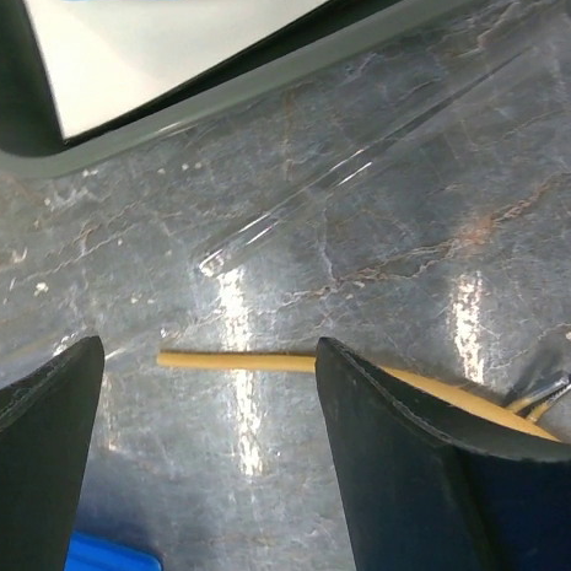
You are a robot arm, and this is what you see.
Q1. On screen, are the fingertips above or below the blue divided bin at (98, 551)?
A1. The fingertips appear above the blue divided bin at (98, 551) in the picture.

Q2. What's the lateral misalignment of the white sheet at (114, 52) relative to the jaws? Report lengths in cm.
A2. My estimate is 4.1 cm left.

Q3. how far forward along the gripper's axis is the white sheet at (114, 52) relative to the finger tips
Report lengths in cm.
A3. About 13.3 cm along the axis.

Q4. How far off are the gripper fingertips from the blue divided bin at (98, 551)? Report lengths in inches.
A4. I'd put it at 8.1 in.

